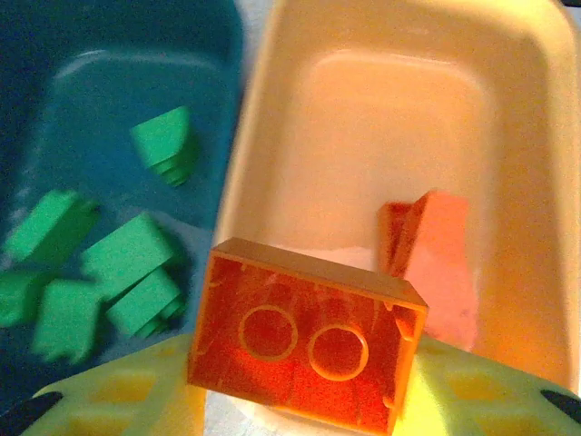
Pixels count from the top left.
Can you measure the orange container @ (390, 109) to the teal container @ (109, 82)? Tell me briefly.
Estimated: 19.8 centimeters.
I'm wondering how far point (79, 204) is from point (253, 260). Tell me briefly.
17.7 centimeters
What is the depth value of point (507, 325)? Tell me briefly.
It's 18.5 centimeters away.
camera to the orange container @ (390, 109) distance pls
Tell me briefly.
Maybe 23.9 centimeters.
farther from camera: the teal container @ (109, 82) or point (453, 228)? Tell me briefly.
The teal container @ (109, 82) sits farther back.
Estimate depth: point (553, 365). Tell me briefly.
Close to 15.3 centimeters.
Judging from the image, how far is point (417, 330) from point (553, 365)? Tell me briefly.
Around 12.6 centimeters, point to point.
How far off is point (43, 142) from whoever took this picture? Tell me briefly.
24.0 centimeters or so.
